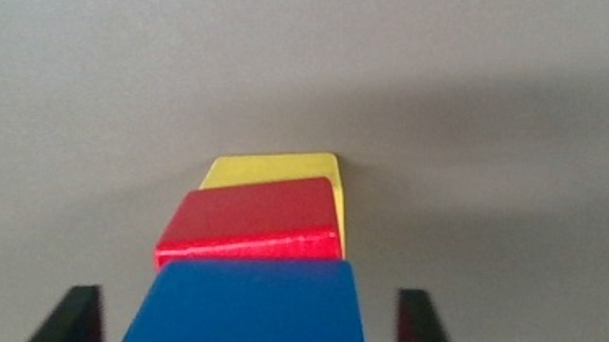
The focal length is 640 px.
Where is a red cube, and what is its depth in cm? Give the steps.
Pixel: (269, 221)
Opposite edges: (167, 225), (336, 218)
Apparent span = √((336 - 167)² + (225 - 218)²) = 169 px
True span ≈ 4.7 cm
Distance from the camera = focal length × true span / apparent span = 640 × 4.7 / 169 = 17.8 cm
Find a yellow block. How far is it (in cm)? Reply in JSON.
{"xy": [239, 169], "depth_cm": 24.4}
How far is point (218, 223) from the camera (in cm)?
17.7
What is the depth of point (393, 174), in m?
0.261
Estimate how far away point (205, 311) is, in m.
0.137
